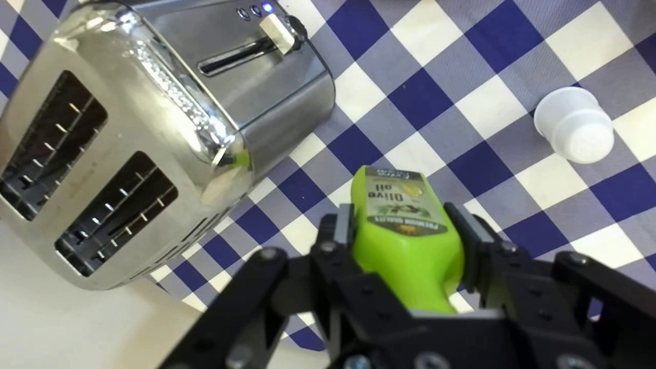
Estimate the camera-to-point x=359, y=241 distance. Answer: Its depth is about 14.9 cm.
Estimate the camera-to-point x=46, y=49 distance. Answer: Its depth is about 21.2 cm.
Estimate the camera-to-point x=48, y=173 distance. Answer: Its depth is about 29.3 cm.
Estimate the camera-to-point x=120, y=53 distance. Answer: Its depth is about 20.5 cm.
